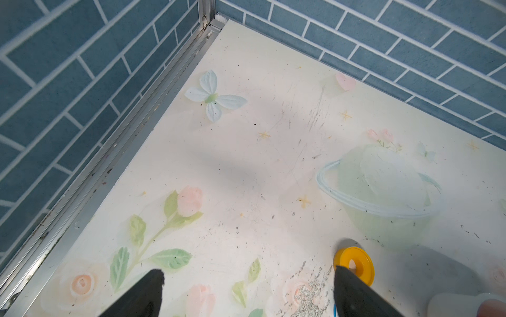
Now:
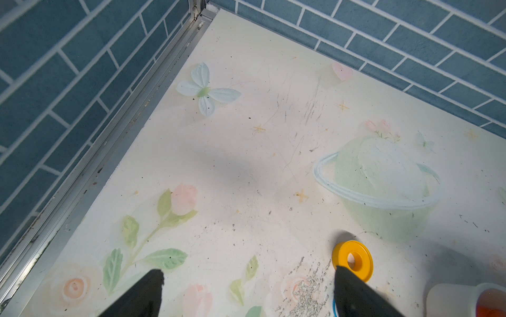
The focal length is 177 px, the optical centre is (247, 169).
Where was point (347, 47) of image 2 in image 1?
[350, 59]
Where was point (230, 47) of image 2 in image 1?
[238, 56]
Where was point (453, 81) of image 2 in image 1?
[454, 93]
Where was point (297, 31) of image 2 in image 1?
[302, 42]
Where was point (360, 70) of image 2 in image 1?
[363, 80]
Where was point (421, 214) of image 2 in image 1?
[422, 223]
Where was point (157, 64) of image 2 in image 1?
[166, 70]
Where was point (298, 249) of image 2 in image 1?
[300, 254]
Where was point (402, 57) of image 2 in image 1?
[404, 69]
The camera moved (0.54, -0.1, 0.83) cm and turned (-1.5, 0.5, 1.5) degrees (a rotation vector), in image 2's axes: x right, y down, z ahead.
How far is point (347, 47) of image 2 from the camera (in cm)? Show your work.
Match in image 1: (350, 59)
Lens distortion: small, but non-square pixels can throw off triangulation
Depth ≈ 42.4 cm
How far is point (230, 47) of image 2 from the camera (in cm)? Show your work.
Match in image 1: (238, 56)
Lens distortion: small, but non-square pixels can throw off triangulation
Depth ≈ 39.0 cm
